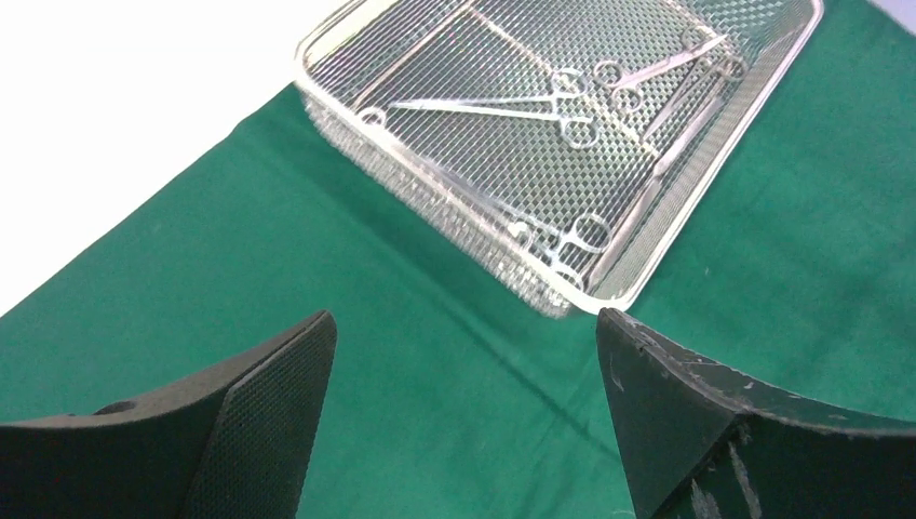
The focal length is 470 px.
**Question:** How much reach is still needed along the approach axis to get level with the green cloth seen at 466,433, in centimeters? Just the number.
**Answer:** 2.4

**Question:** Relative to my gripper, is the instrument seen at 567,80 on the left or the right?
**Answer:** right

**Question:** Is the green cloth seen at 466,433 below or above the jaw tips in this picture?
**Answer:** below

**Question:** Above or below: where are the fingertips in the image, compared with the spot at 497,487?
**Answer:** above

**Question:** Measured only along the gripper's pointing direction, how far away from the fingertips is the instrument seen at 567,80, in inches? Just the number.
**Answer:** 11.1

